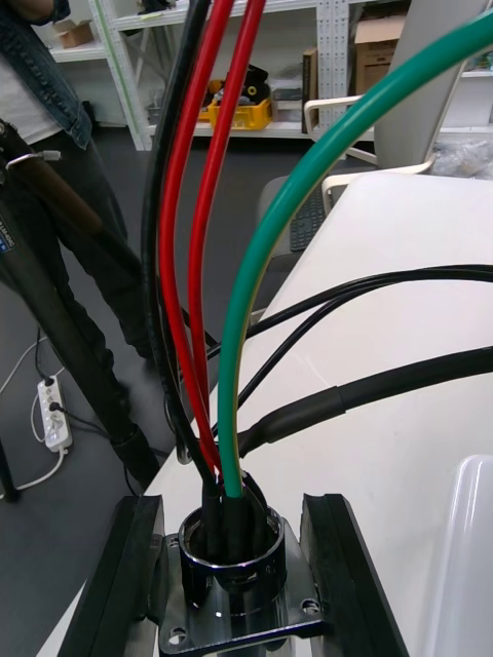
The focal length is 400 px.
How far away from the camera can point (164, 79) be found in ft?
9.437

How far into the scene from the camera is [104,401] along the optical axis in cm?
59.3

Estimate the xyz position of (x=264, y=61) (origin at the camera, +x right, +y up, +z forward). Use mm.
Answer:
(132, 1638, 2453)

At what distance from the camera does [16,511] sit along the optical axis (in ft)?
3.155

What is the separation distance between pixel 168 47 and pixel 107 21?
16.98 inches

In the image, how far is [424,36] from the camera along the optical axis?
90.2 centimetres

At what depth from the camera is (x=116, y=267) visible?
0.925 meters

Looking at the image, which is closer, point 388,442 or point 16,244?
point 388,442

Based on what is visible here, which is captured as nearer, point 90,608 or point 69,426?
point 90,608

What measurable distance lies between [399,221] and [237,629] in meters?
0.660

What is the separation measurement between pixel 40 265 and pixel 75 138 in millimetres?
310

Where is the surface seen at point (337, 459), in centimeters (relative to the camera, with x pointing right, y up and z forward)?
(8.9, -12.5, 38.0)

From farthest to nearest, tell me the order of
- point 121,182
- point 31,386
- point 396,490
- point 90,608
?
point 121,182, point 31,386, point 396,490, point 90,608

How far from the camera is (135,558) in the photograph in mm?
79

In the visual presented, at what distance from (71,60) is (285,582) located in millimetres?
3359

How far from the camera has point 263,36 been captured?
7.756 feet

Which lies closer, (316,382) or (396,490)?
(396,490)

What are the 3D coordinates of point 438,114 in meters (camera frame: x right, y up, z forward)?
(0.390, 0.427, 0.798)

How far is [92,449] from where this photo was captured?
108.0cm

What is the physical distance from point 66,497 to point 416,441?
2.949 feet

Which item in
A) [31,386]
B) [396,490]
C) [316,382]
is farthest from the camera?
[31,386]

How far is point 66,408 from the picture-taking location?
122.1 cm

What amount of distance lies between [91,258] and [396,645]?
2.965 feet
